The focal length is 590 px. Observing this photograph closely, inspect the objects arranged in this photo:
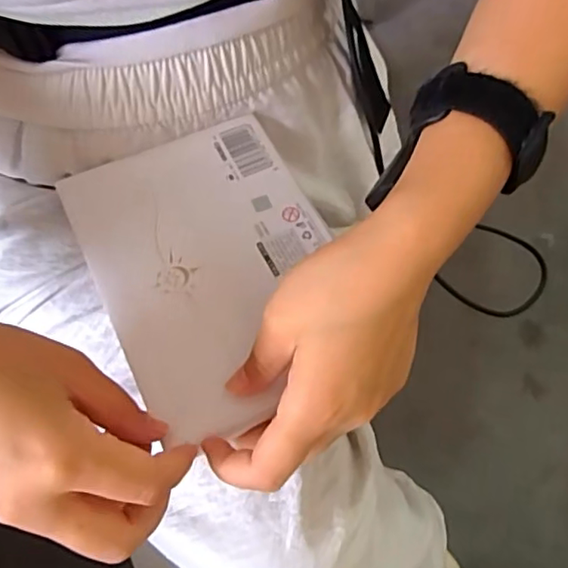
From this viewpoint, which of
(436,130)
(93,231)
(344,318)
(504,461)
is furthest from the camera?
(504,461)

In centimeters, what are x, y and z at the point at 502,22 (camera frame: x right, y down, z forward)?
(9.9, -11.9, 27.0)

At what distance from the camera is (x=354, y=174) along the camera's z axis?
0.41 metres

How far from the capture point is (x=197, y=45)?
0.33 meters

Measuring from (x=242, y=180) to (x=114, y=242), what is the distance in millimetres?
82

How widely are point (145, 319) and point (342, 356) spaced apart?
0.379 ft

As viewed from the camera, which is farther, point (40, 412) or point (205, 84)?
point (205, 84)

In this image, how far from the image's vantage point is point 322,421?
9.33 inches

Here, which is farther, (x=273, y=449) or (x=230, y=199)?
(x=230, y=199)

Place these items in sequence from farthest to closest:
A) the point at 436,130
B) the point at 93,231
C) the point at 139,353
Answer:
the point at 93,231, the point at 139,353, the point at 436,130

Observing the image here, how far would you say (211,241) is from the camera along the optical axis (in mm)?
328

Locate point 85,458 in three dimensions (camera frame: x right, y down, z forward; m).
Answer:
(-0.070, 0.061, 0.209)

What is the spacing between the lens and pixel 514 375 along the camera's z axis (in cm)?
96.1

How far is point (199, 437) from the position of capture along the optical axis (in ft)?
0.89

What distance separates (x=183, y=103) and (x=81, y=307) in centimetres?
13.2

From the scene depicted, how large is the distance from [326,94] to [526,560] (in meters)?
0.80

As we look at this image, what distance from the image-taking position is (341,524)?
0.30 meters

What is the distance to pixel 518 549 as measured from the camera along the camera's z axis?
0.89 meters

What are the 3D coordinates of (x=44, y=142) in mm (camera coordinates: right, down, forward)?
(-141, -83, 350)

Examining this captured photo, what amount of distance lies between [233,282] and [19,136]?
6.18 inches

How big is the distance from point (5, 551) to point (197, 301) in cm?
82.0

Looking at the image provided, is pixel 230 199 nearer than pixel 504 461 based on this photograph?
Yes

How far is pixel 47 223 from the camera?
0.35 m
